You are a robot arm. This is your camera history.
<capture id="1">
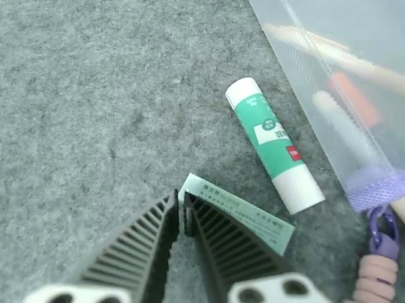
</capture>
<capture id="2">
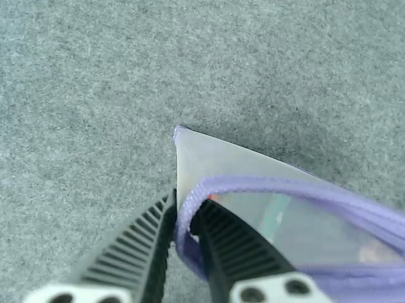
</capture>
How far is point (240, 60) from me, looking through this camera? about 32.0 centimetres
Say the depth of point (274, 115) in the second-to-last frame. about 16.2 centimetres
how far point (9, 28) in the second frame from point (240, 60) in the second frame about 23.8 centimetres
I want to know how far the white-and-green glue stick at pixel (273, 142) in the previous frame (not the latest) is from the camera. about 15.2 centimetres
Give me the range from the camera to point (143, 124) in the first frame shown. about 18.0 centimetres
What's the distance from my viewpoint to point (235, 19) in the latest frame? about 32.4 centimetres
